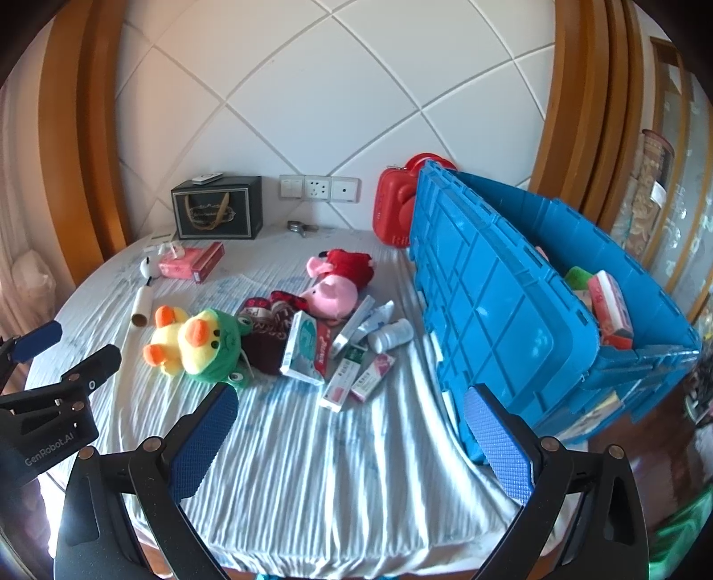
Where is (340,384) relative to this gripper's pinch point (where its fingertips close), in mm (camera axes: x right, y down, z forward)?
(-17, 88, 285)

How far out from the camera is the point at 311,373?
0.416m

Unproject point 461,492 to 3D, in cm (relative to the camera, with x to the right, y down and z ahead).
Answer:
(15.4, 26.0, 29.4)

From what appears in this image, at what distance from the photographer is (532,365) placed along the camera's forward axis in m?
0.170

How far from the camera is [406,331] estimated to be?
0.493 meters

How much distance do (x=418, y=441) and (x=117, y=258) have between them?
100.0cm

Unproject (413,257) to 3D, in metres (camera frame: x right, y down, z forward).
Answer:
(0.143, -0.106, 0.610)

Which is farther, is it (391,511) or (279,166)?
(279,166)

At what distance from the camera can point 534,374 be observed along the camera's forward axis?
166mm

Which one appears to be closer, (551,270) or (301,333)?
(551,270)

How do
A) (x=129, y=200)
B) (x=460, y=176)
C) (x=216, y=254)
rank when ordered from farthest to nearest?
(x=129, y=200), (x=216, y=254), (x=460, y=176)

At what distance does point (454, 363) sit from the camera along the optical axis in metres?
0.326

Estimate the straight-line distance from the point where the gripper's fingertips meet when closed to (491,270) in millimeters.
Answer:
192

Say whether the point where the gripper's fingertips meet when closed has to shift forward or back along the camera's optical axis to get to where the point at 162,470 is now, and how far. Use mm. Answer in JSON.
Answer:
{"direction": "back", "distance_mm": 73}

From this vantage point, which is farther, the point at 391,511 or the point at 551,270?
the point at 391,511

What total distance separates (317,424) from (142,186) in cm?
100.0

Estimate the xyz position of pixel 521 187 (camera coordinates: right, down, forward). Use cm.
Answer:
(63.0, -43.1, 80.7)

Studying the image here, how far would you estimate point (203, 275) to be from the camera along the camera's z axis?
610 mm

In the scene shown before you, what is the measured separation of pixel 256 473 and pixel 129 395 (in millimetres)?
275

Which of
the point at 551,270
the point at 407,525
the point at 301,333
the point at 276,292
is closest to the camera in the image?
the point at 551,270

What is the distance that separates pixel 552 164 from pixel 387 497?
39.41 inches

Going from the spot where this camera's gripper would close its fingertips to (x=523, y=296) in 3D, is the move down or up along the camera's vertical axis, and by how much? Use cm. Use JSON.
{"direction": "up", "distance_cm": 4.3}

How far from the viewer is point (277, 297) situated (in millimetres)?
497

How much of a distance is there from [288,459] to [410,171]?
2.391ft

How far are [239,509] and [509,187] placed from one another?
832mm

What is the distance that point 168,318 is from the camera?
15.55 inches

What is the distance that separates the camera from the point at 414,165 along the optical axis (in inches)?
28.58
